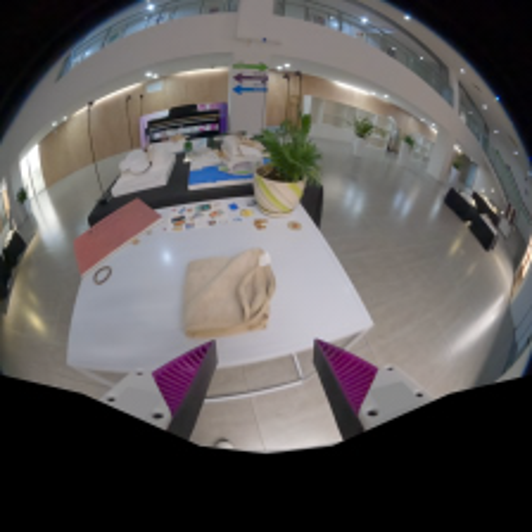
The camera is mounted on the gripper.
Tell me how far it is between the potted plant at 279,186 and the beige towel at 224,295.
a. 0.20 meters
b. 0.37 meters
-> b
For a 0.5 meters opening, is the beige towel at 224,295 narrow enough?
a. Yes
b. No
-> a
